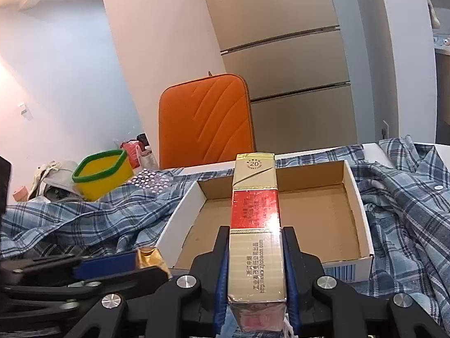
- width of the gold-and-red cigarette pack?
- about 0.022 meters
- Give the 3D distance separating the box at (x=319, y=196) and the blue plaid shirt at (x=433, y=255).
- about 0.189 meters
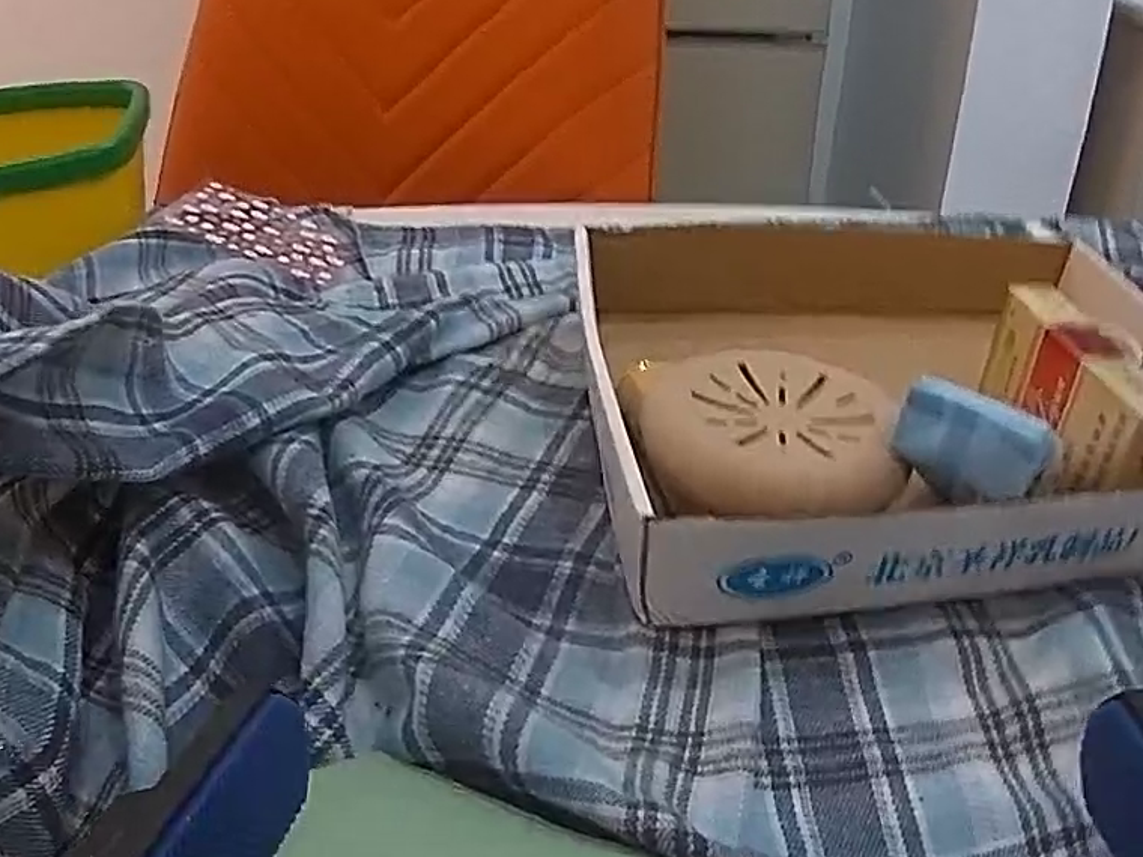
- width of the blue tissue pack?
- about 0.043 meters
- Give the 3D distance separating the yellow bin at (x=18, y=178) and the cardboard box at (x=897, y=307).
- about 0.393 meters
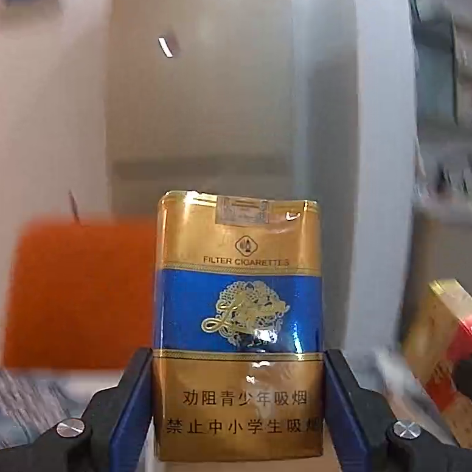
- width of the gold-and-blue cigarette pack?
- about 0.051 meters
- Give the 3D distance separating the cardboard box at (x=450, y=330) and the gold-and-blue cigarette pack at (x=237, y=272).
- about 0.131 meters
